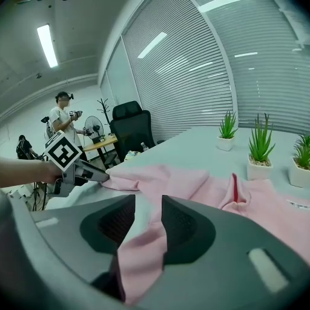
Q: distance from the point at x=139, y=216 to the point at x=205, y=89?
A) 82.9 centimeters
B) 51.9 centimeters
C) 20.4 centimeters
D) 32.5 centimeters
A: A)
Q: How far off is the point at x=155, y=121 from the point at x=144, y=196?
A) 110.0 centimeters
B) 73.5 centimeters
A: A)
Q: depth of the point at x=139, y=216
A) 7.5 centimeters
B) 15.7 centimeters
C) 3.6 centimeters
A: B)
Q: please estimate depth for the point at x=69, y=150
A) 33.4 centimeters
B) 23.2 centimeters
C) 16.1 centimeters
D) 48.1 centimeters
A: C)
Q: What is the Euclidean distance between the point at x=69, y=150 and the point at x=98, y=103?
A) 341.0 centimeters
B) 749.3 centimeters
C) 1646.8 centimeters
A: A)
Q: If I'm looking through this camera, how far away is the point at x=150, y=235?
A) 11.3 centimeters
B) 45.2 centimeters
C) 90.6 centimeters
D) 22.6 centimeters
A: A)
